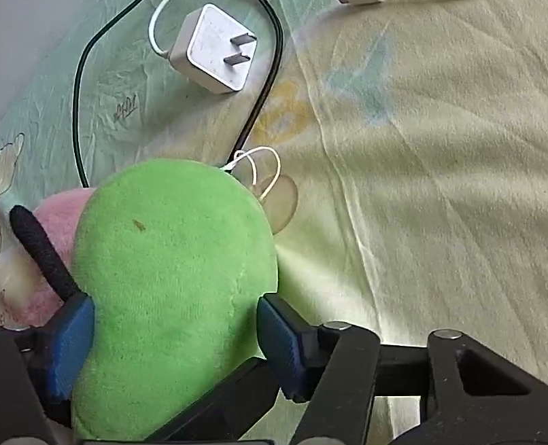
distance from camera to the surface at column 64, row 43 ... 20 inches
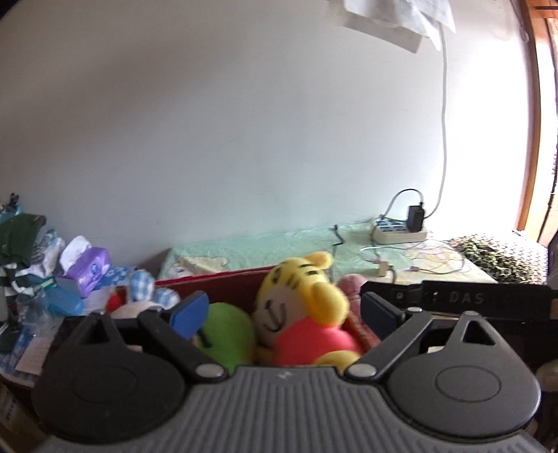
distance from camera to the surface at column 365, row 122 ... 26 inches
